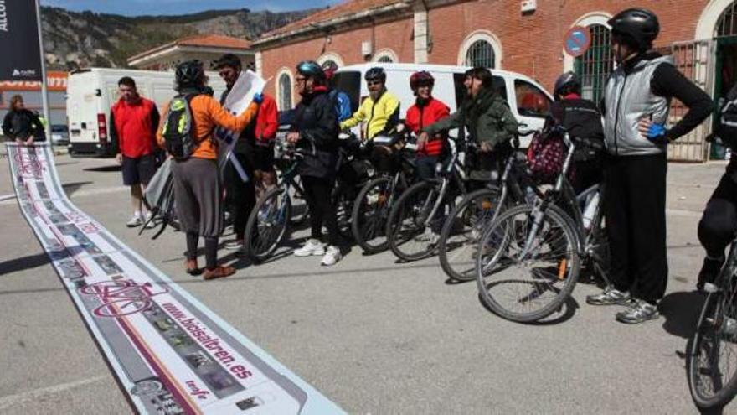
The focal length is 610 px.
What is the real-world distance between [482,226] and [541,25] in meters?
12.3

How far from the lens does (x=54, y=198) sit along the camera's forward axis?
9.63m

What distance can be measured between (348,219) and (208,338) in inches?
111

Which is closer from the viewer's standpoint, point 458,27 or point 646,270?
point 646,270

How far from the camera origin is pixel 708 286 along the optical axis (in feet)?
9.96

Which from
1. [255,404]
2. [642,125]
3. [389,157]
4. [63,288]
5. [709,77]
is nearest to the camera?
[255,404]

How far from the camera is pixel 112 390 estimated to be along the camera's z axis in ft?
10.6

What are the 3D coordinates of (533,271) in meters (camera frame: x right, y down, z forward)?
(1.20, 0.46, 4.45)

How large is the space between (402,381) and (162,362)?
139 cm

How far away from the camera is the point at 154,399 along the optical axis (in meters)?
3.10

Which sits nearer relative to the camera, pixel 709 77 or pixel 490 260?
pixel 490 260

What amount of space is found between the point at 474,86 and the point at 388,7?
1597 centimetres

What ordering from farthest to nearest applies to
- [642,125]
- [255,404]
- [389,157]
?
[389,157], [642,125], [255,404]

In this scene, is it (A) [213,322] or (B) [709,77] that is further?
(B) [709,77]

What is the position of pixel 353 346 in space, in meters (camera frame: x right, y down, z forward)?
(-0.10, 0.86, 3.78)

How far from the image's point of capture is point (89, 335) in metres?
3.99

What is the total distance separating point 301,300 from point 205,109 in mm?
1746

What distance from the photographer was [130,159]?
754 cm

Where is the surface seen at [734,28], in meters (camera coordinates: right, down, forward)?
(7.29, -3.57, 12.19)

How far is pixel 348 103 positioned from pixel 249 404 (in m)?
4.91

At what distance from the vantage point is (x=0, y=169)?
16391mm

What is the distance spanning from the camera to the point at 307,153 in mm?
5617

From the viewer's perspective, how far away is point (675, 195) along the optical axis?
9.05m
